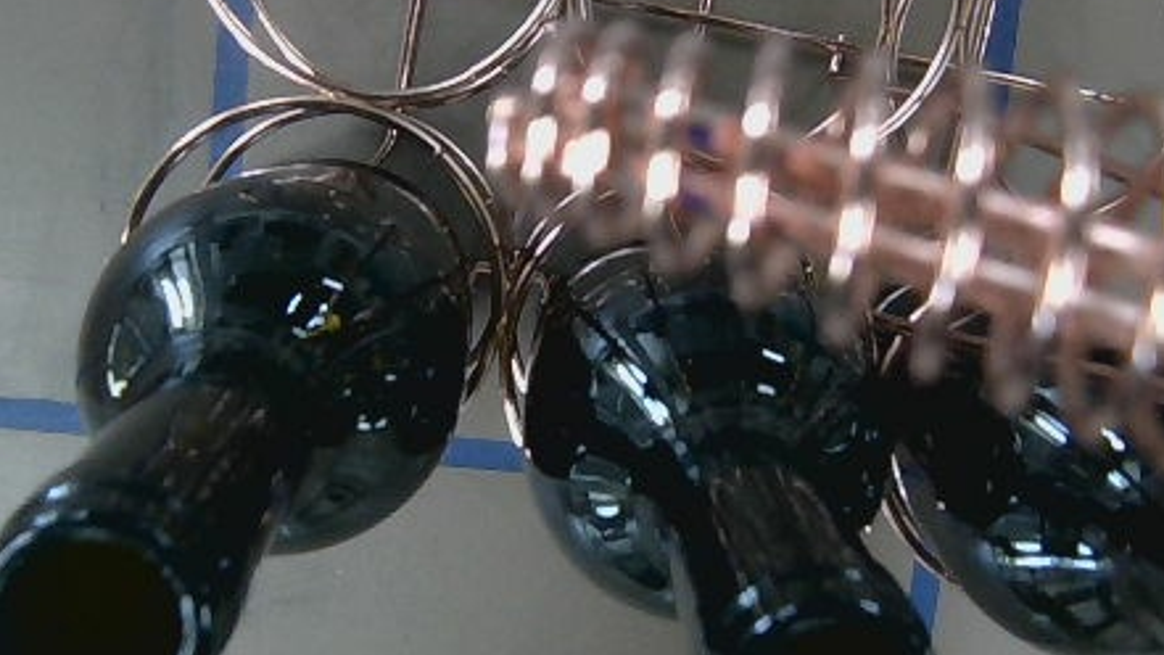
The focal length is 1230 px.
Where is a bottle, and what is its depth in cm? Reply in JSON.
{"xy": [273, 360], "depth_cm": 19.2}
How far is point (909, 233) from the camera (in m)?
0.159
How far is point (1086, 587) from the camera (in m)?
0.219
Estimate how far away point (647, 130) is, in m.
0.168
